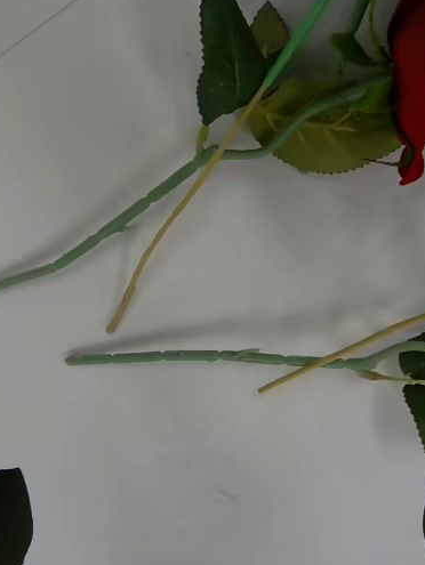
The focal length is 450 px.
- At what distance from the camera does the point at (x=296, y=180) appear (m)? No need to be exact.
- about 0.22 m
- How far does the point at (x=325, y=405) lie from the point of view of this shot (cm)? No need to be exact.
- about 25 cm
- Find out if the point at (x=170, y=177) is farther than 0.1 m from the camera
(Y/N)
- Y
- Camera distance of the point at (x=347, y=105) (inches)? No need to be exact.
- about 7 in
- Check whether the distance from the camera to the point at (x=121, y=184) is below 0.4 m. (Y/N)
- Y
